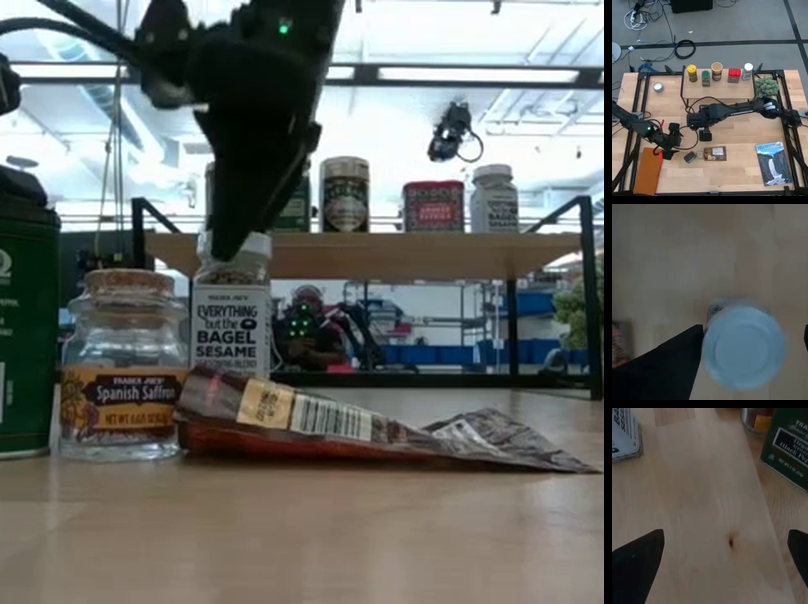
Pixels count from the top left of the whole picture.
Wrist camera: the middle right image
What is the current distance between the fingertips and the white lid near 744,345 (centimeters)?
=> 1.7
